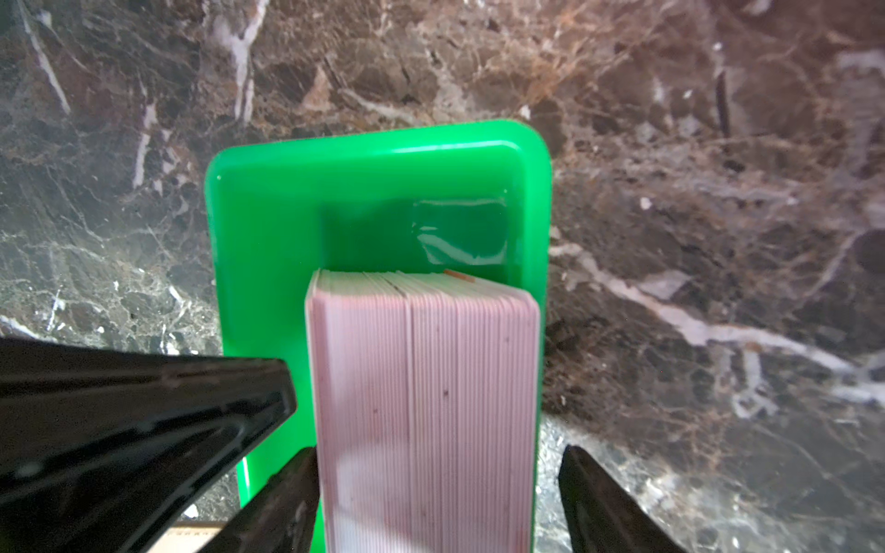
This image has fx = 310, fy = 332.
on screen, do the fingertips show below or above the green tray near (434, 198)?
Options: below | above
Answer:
below
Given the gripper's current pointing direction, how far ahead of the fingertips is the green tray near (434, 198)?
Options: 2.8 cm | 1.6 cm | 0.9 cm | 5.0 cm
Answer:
5.0 cm
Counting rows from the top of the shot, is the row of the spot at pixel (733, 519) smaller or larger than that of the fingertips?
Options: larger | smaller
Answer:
larger
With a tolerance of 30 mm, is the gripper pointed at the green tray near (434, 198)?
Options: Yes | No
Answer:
No
